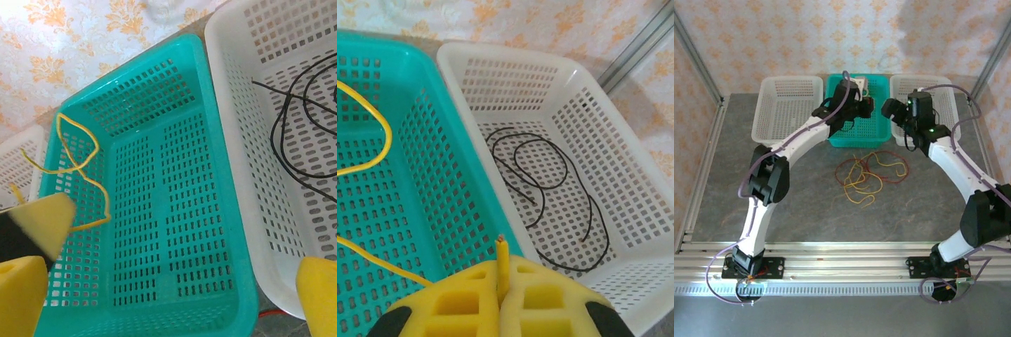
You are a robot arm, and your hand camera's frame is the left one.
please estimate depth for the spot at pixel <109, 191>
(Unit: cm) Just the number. 45.2
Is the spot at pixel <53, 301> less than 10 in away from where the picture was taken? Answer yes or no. no
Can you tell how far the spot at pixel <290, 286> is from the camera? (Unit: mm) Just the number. 188
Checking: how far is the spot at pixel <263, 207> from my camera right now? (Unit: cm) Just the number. 22.9
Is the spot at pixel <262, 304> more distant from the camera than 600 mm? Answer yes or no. no
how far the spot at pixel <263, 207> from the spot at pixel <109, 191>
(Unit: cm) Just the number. 28.5
